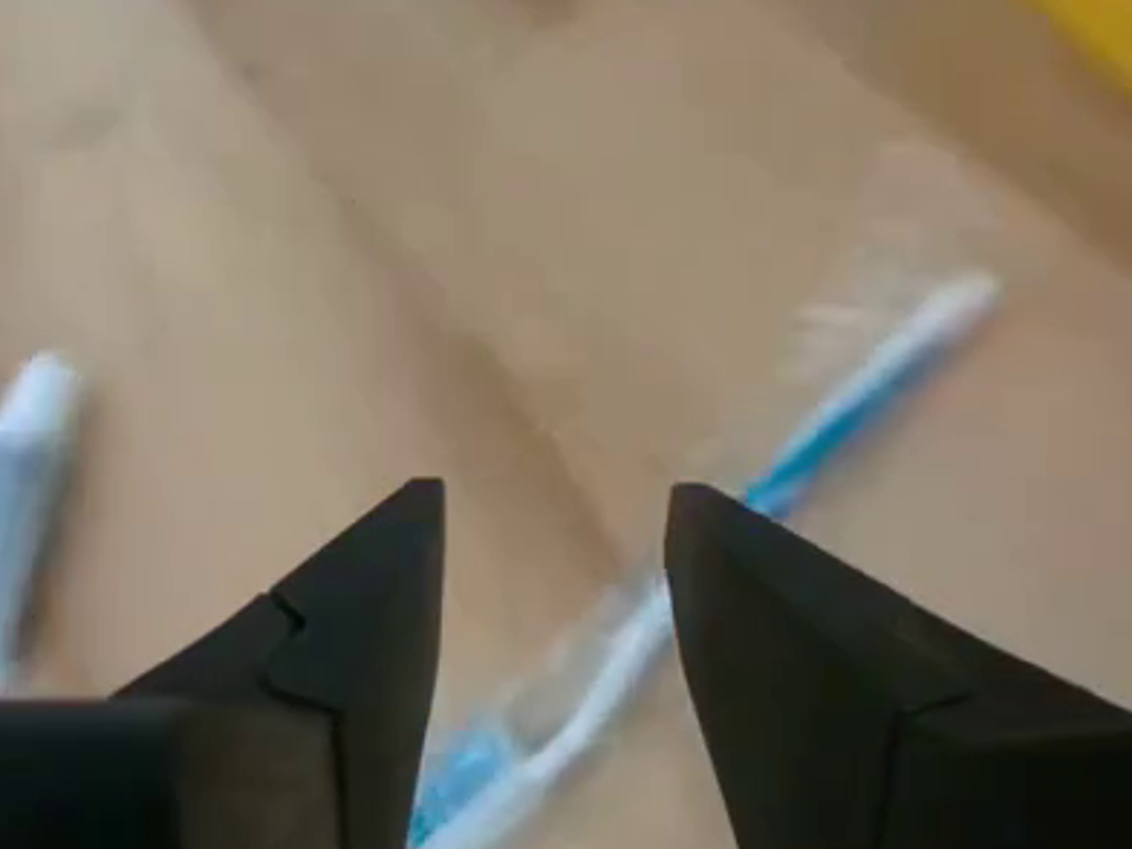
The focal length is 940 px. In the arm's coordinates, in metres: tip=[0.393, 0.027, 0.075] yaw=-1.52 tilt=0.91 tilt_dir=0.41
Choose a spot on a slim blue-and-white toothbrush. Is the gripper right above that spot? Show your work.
Slim blue-and-white toothbrush: at (833, 431)
Where the gripper would land: (723, 636)
Offset right in the image ≈ 0.027 m
Offset up in the image ≈ 0.036 m
Image right, in the arm's axes = (cos(yaw), sin(yaw)) = (cos(-1.52), sin(-1.52)) = (0.051, -0.999)
Image up, in the arm's axes = (-sin(yaw), cos(yaw)) = (0.999, 0.051)
Move = offset right · image right + offset up · image up = 0.027 · (0.051, -0.999) + 0.036 · (0.999, 0.051) = (0.037, -0.025) m
Goal = tip + move = (0.393, 0.027) + (0.037, -0.025) = (0.430, 0.002) m
Length of the move = √(0.037² + (-0.025)²) = 0.045 m
Lined up (within 0.02 m)? 0.045 ≥ 0.02, so no
